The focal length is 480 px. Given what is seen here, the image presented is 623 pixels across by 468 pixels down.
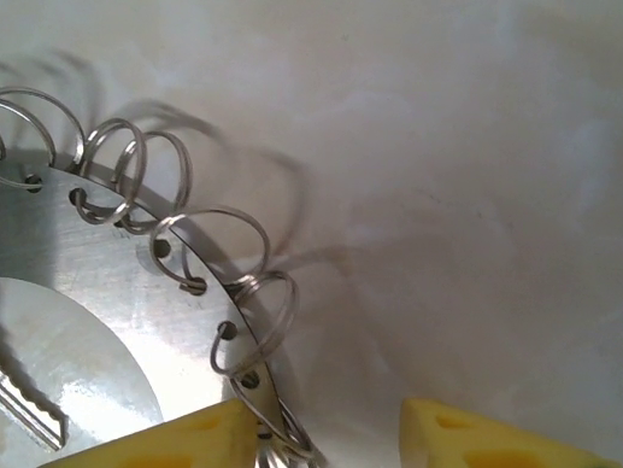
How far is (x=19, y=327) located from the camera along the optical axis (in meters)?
0.116

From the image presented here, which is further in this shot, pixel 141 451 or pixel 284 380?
pixel 284 380

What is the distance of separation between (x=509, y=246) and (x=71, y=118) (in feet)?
0.330

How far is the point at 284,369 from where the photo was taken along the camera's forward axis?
0.104 m

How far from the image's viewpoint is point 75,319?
11.3 centimetres

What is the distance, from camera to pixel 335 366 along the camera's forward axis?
0.334 feet

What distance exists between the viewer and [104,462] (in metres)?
0.067

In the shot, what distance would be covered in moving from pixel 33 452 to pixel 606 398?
0.433 ft

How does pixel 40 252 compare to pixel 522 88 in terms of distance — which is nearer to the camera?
pixel 522 88

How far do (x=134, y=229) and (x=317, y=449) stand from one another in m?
0.064

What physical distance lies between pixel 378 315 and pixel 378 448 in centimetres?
2.9

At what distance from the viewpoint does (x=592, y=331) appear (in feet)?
0.300

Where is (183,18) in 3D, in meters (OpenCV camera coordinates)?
(-0.028, -0.047, 0.105)

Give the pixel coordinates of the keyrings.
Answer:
(233,215)

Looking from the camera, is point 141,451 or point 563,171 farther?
point 563,171

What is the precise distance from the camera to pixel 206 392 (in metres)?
0.107

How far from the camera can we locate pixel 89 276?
4.40 inches

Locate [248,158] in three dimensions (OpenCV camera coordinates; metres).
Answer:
(-0.013, -0.016, 0.103)
